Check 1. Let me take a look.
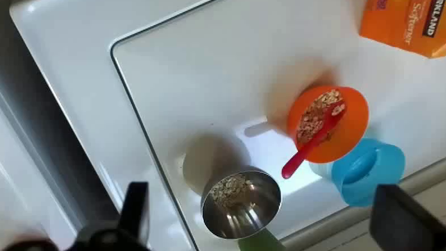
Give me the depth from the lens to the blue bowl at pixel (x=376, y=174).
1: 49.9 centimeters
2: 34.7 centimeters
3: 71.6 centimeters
3: 71.6 centimeters
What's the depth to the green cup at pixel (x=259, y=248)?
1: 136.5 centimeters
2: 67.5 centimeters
2: 67.5 centimeters
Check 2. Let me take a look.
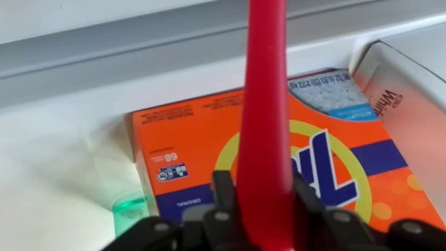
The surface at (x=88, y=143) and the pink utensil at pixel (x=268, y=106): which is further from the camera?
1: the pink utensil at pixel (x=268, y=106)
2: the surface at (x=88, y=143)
2: the surface at (x=88, y=143)
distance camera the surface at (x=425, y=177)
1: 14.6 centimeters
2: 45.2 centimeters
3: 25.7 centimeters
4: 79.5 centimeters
2: 45.2 centimeters
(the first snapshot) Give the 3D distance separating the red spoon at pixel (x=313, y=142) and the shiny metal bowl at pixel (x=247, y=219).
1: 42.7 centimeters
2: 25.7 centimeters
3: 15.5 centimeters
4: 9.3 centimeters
3: 15.5 centimeters
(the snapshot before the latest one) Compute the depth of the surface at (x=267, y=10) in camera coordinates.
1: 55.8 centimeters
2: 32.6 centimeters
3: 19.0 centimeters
1: 55.8 centimeters
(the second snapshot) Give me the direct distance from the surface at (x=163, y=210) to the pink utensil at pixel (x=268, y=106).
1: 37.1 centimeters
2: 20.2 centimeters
2: 20.2 centimeters
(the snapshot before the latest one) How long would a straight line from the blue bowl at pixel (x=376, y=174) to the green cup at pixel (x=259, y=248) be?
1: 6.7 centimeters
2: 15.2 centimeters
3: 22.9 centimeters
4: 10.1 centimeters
3: 22.9 centimeters
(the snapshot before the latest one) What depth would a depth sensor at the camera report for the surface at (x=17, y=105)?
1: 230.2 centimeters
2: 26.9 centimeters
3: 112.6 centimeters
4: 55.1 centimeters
4: 55.1 centimeters
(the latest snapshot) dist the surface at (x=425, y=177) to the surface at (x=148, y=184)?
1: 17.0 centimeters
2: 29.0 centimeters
2: 29.0 centimeters
